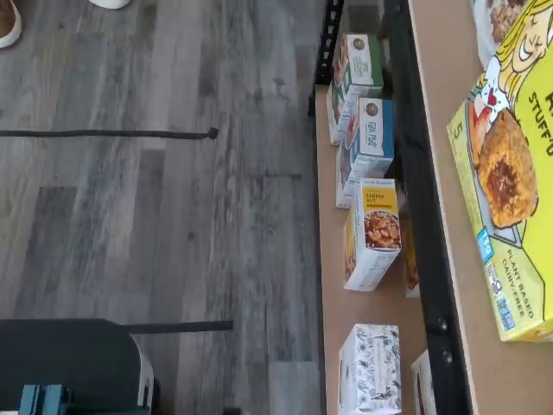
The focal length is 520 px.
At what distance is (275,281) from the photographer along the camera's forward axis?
1035 millimetres

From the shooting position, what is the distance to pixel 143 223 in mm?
1085

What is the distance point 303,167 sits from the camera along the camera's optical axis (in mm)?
1126

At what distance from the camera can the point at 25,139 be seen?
116.0cm

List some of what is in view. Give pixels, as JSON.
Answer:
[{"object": "shelf board", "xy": [436, 130]}]

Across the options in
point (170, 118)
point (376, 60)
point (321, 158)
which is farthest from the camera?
point (170, 118)

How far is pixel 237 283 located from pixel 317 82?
446mm

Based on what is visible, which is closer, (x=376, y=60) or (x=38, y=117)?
(x=376, y=60)

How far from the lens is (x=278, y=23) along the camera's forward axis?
1.27 meters

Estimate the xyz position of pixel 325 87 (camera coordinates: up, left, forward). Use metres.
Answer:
(0.269, -0.086, 1.085)

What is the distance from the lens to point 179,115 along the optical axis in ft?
3.86

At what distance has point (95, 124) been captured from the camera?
117.4 centimetres

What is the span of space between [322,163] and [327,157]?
1.7 cm

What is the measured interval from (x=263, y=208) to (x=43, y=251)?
45.8cm

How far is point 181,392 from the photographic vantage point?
0.97m

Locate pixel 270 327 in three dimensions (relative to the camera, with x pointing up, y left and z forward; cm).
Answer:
(-21.2, 2.5, 100.4)

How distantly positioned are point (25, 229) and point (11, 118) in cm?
27.5
